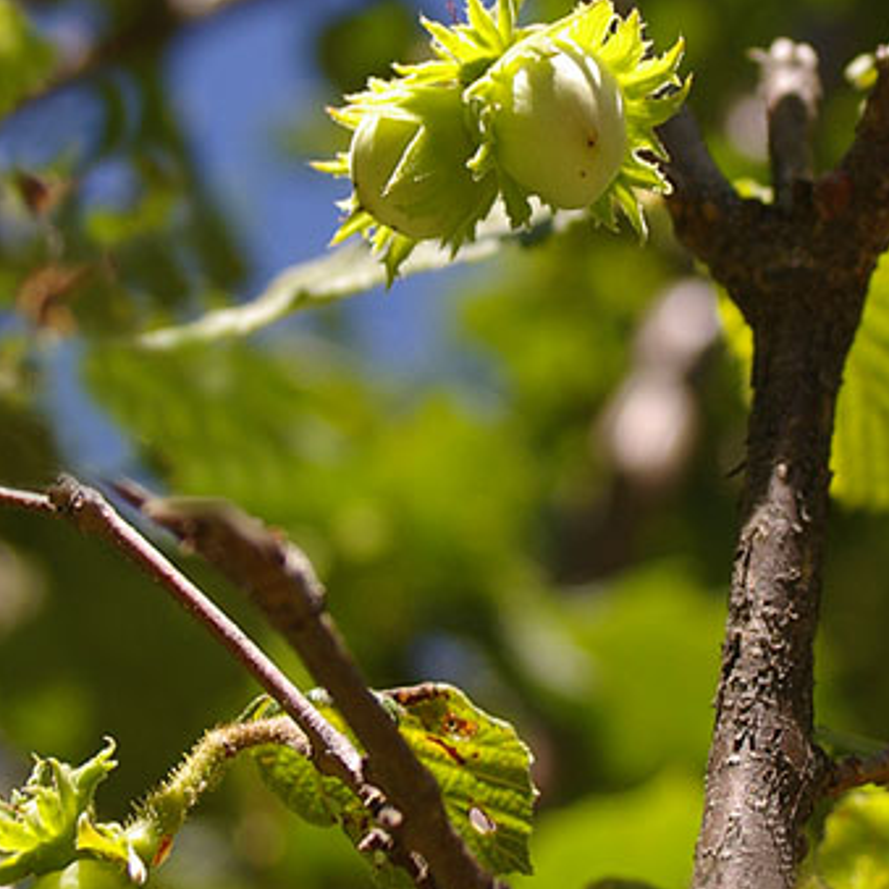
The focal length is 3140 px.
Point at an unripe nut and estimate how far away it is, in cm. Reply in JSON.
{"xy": [559, 127], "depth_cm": 30.9}
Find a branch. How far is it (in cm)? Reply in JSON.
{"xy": [397, 829], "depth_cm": 28.9}
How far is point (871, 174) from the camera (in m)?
0.341
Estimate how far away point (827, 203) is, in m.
0.341
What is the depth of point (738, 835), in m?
0.302
